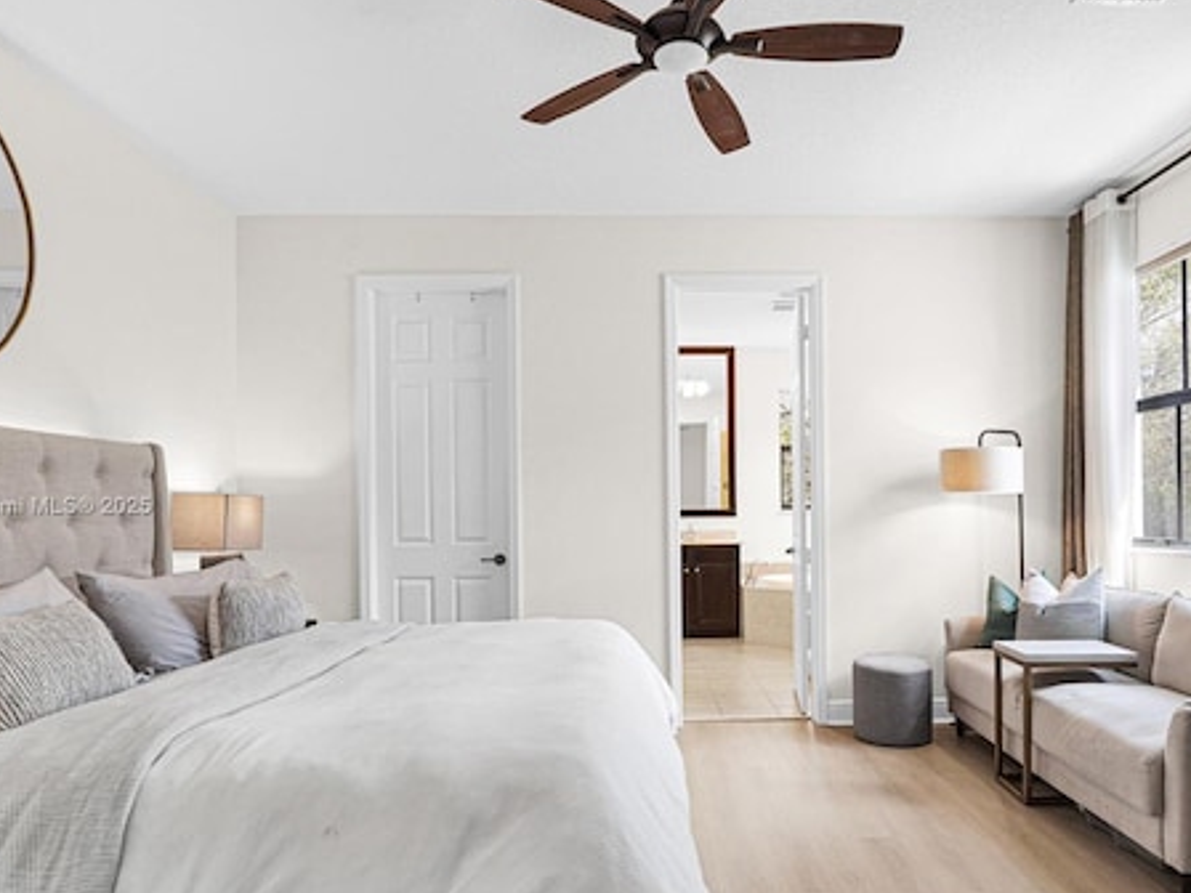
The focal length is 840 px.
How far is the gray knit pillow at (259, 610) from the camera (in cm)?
265.6
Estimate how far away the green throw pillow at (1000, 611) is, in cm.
406.4
